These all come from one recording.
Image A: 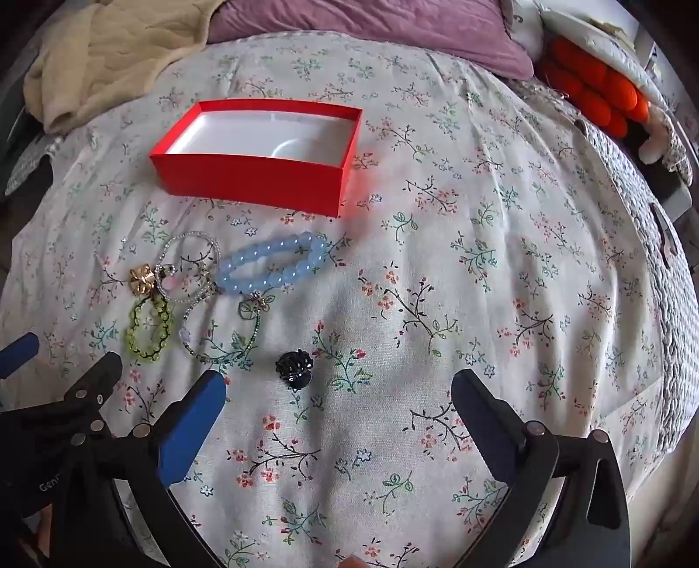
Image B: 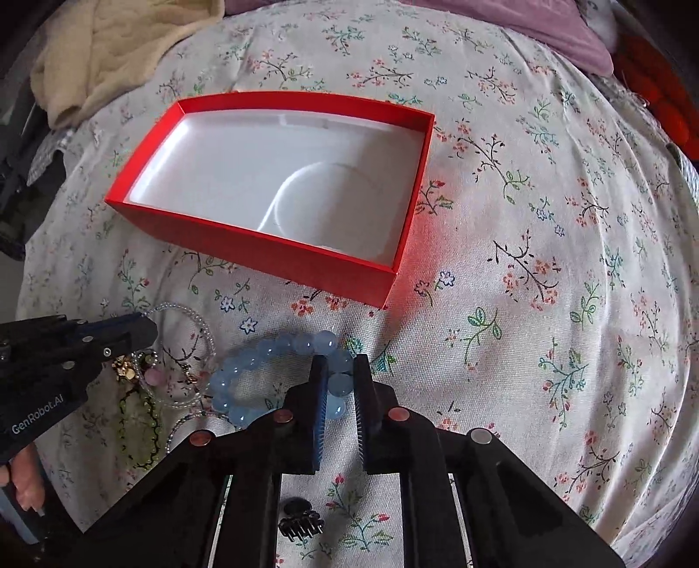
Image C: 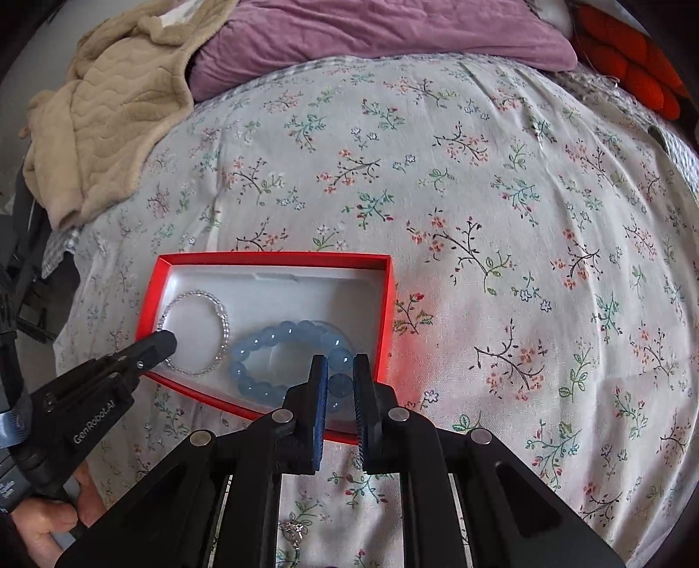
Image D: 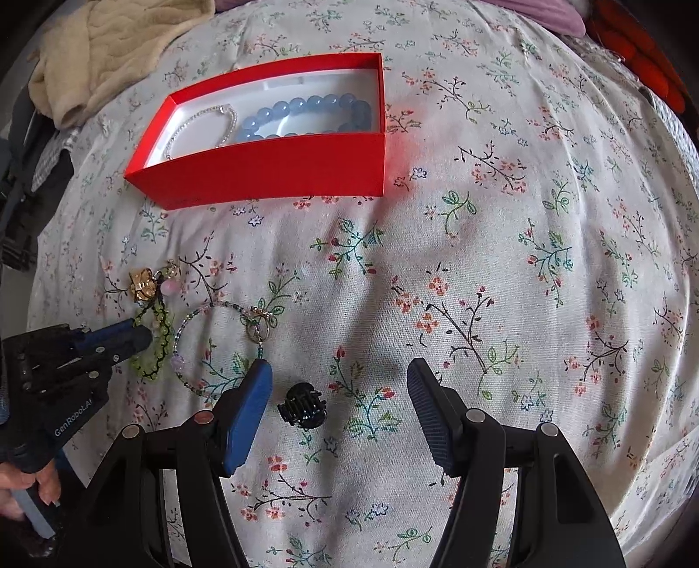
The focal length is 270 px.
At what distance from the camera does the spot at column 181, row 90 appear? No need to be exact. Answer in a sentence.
From the viewpoint of this photo, the spot at column 181, row 90 is 15 centimeters away.
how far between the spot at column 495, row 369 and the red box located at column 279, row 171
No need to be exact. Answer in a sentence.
The red box located at column 279, row 171 lies at a distance from the spot at column 495, row 369 of about 16 centimeters.
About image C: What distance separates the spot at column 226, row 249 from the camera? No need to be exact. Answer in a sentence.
From the lens, the spot at column 226, row 249 is about 24 centimeters away.
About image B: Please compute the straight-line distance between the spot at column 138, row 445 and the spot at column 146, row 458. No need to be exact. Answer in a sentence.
The distance of the spot at column 138, row 445 from the spot at column 146, row 458 is about 1 centimeter.
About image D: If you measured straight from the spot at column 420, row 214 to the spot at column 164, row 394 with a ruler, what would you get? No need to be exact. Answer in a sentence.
The spot at column 164, row 394 lies at a distance from the spot at column 420, row 214 of about 20 centimeters.
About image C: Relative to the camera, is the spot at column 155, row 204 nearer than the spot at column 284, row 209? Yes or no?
No.
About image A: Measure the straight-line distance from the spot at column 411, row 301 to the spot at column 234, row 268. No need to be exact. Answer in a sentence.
The spot at column 411, row 301 and the spot at column 234, row 268 are 14 centimeters apart.
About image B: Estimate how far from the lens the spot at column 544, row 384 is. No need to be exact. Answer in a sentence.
The camera sees the spot at column 544, row 384 at a depth of 12 centimeters.
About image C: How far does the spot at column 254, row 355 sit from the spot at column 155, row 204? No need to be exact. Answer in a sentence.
The direct distance between the spot at column 155, row 204 and the spot at column 254, row 355 works out to 32 centimeters.
